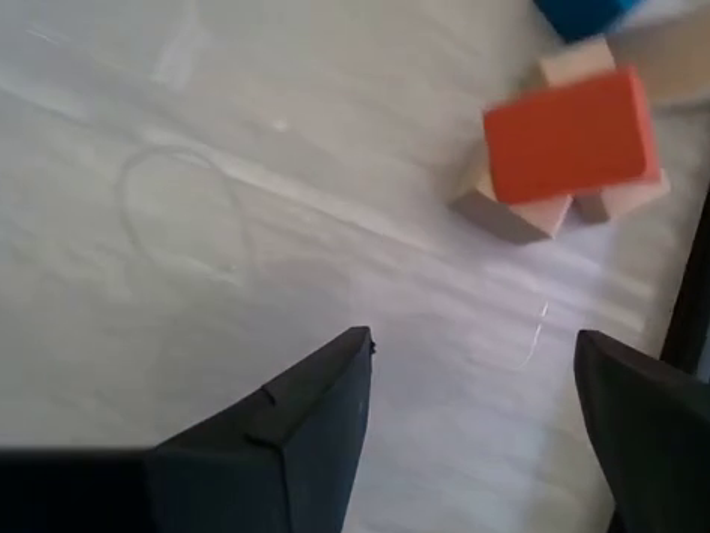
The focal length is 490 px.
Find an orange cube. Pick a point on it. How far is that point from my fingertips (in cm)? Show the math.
Where the fingertips would meet: pixel (476, 354), depth ≈ 10.9 cm
Orange cube: pixel (569, 135), depth ≈ 14.2 cm
Ahead = object depth - fingertip depth = 14.2 - 10.9 = 3.3 cm
Right of the fingertips ≈ 3.0 cm
Down from the fingertips ≈ -5.8 cm
Total distance = √(ahead² + right² + down²) = √(3.3² + 3.0² + (-5.8)²) = 7.3 cm
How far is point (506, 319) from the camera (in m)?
0.187
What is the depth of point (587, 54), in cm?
17.8
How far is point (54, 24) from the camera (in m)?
0.157
